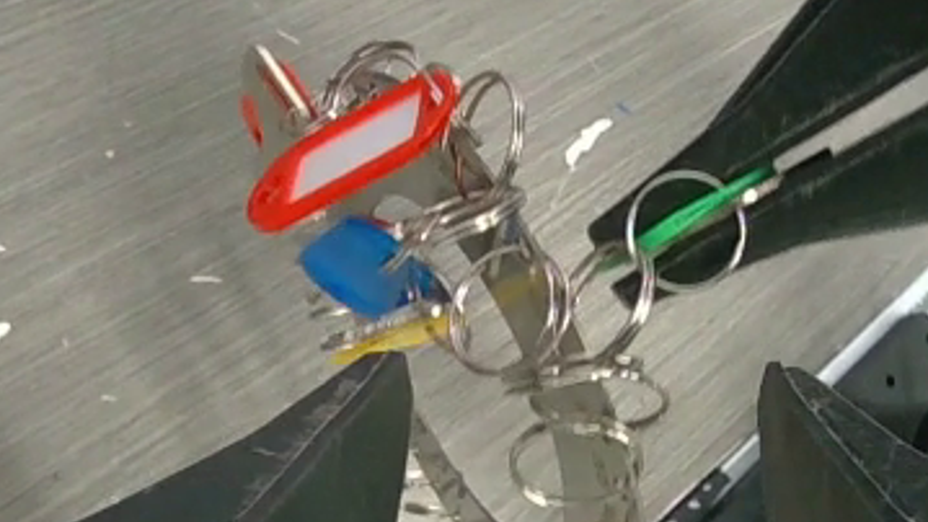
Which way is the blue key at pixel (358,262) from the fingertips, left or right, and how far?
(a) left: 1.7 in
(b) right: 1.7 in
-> (a)
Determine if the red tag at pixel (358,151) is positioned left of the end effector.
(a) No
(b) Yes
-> (b)
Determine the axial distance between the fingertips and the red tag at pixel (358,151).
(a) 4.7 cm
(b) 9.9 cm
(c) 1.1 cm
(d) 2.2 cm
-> (a)
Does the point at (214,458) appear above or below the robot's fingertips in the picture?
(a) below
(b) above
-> (a)
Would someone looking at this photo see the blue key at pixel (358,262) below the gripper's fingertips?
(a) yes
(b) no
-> (b)
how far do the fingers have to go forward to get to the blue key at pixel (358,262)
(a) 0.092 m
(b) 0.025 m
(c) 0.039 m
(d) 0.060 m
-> (c)
